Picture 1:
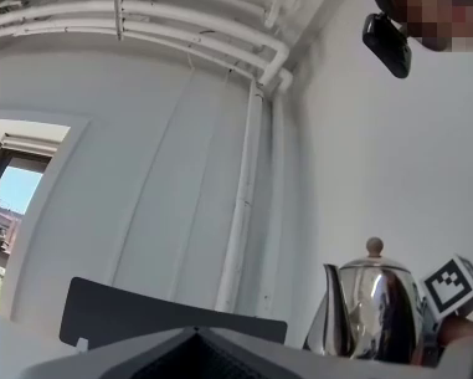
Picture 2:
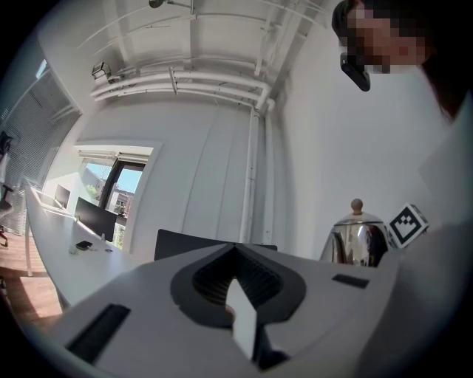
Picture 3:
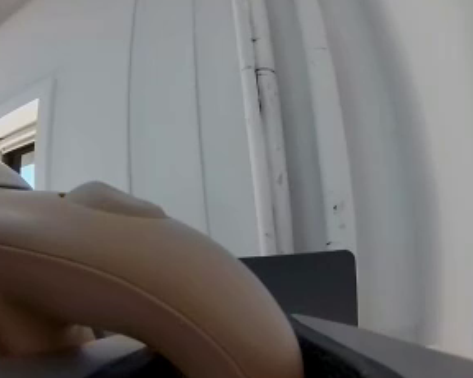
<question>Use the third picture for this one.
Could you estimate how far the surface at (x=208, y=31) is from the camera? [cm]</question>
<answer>The depth is 89.0 cm.</answer>
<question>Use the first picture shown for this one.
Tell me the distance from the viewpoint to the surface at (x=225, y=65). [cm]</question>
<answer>It's roughly 152.4 cm from the lens.</answer>
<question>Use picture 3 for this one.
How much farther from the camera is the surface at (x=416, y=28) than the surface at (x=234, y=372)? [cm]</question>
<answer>Around 45.5 cm deeper.</answer>
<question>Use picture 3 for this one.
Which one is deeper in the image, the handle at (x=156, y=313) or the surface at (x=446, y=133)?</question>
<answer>Looks like the surface at (x=446, y=133).</answer>
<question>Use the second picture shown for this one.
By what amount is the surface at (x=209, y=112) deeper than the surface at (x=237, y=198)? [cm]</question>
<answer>Just about 30.2 cm.</answer>
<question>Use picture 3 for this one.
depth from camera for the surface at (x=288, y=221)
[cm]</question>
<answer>Estimated at 71.7 cm.</answer>
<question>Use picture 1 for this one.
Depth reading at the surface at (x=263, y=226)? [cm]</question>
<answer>Roughly 108.5 cm from the viewpoint.</answer>
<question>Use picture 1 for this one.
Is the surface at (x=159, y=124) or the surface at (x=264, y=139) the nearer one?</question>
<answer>The surface at (x=159, y=124) is closest.</answer>
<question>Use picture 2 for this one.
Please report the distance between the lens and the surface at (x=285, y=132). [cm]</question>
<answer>Looks like 137.0 cm.</answer>
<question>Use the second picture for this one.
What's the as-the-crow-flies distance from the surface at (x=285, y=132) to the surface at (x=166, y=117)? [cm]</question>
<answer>The distance is about 163.5 cm.</answer>
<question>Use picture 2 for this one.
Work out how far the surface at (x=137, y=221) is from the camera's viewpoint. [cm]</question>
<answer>Its depth is about 80.7 cm.</answer>
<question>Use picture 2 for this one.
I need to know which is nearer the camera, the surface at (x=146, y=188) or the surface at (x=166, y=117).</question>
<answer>The surface at (x=146, y=188) is closer.</answer>
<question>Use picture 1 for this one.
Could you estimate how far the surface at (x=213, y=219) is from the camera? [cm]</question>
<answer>97.4 cm.</answer>
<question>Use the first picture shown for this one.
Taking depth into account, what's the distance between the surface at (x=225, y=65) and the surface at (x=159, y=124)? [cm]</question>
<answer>Best guess: 85.5 cm.</answer>
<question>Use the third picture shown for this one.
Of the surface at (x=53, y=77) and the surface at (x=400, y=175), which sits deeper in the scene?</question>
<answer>It's the surface at (x=53, y=77).</answer>
